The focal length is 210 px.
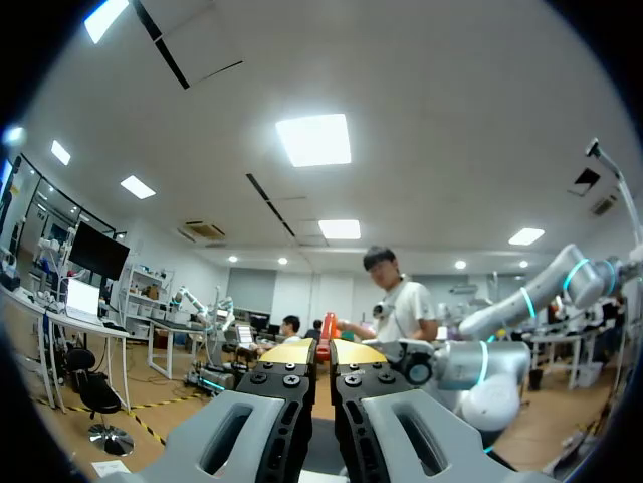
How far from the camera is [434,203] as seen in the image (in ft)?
8.176

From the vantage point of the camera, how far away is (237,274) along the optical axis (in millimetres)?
5492

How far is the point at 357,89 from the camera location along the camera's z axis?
1221 millimetres

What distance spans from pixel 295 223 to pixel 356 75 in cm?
249.7

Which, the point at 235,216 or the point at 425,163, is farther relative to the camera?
the point at 235,216

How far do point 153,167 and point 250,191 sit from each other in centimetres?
147.1

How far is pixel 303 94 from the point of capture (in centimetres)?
128.7

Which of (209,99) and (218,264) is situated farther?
(218,264)

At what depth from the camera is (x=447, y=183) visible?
6.847 ft

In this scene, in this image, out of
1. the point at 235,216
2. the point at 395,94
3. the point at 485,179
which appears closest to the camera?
the point at 395,94

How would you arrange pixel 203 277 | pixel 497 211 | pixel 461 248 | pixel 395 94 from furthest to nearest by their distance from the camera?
pixel 203 277 > pixel 461 248 > pixel 497 211 > pixel 395 94

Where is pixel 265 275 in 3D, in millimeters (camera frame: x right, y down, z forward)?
(-1566, 680, 5349)

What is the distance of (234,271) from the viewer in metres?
5.534

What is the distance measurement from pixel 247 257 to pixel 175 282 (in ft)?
6.411

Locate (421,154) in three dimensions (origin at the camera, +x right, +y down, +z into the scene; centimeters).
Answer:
(91.9, -91.1, 176.5)

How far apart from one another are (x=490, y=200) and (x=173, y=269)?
20.497 ft

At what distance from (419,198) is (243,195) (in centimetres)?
228.8

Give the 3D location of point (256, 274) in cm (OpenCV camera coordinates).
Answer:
(-183.5, 66.6, 540.3)

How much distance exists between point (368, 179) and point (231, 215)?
222.7cm

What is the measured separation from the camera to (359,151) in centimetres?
185.7

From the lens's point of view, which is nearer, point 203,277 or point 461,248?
point 461,248

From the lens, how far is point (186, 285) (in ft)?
14.462

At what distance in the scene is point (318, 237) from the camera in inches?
149.53
